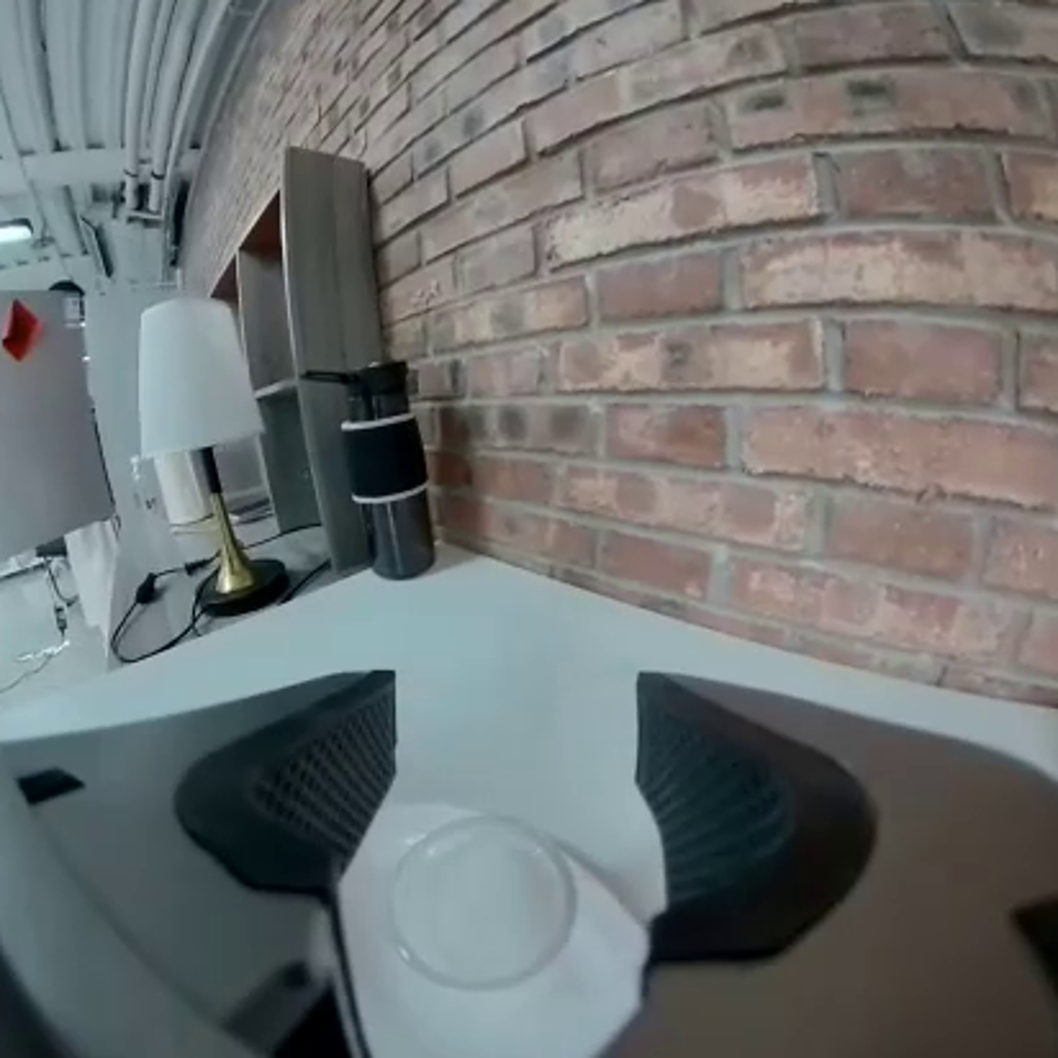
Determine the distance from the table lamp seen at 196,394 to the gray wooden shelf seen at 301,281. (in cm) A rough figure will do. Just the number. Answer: 20
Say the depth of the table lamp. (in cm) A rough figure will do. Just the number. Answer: 36
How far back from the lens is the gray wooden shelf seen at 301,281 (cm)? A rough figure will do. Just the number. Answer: 44
